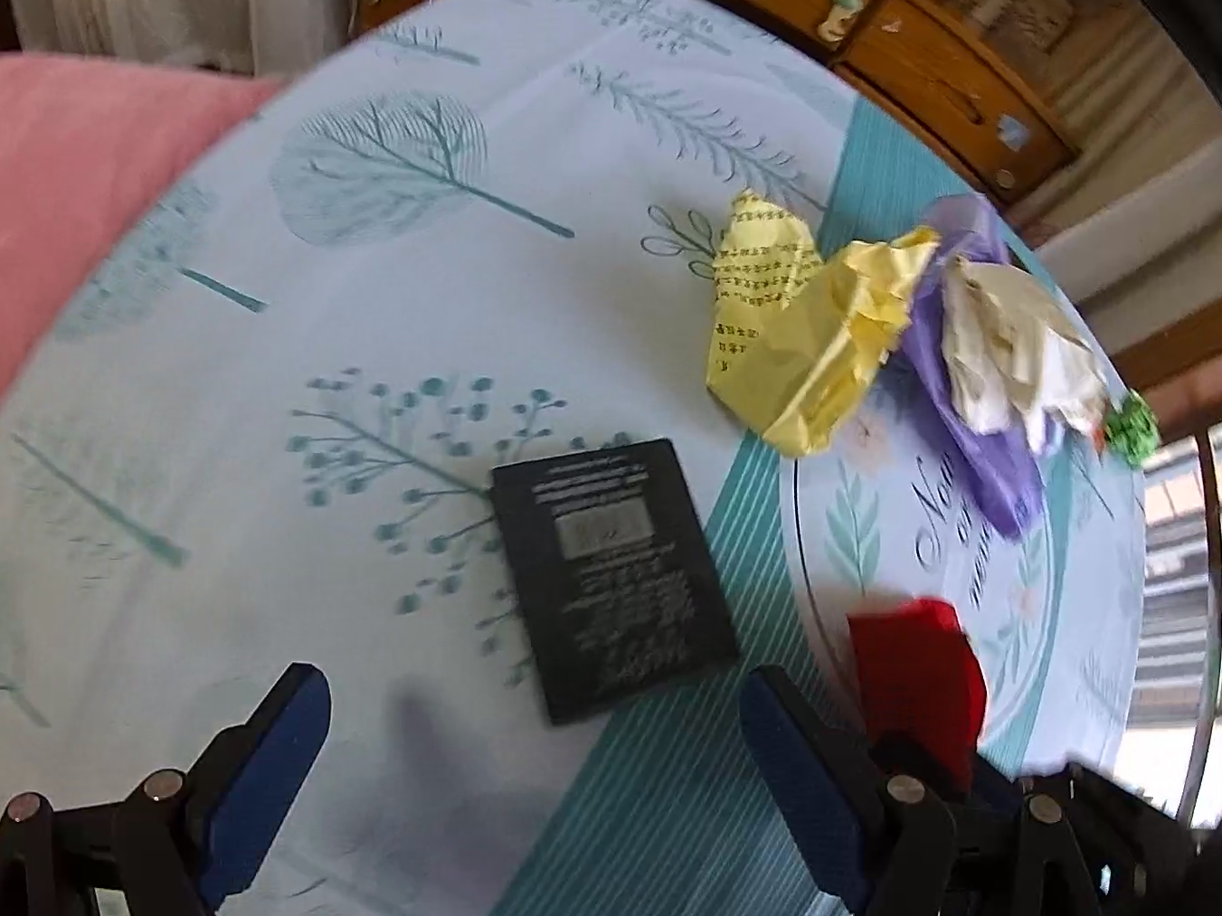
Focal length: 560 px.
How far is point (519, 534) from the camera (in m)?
0.15
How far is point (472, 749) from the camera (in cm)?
14.5
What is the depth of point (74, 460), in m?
0.14
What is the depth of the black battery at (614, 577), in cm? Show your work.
Actual size ~ 7.1 cm
Edge pixels: (580, 452), (646, 692)
Apparent size = sqrt((646 - 580)**2 + (692 - 452)**2) = 249 px
Distance from the camera = focal length * actual size / apparent size = 560 * 7.1 / 249 = 16.0 cm
